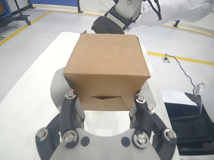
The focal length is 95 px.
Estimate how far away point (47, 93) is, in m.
0.341
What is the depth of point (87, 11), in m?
2.717
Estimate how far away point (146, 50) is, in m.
1.731
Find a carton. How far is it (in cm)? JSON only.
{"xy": [106, 56], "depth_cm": 9.7}
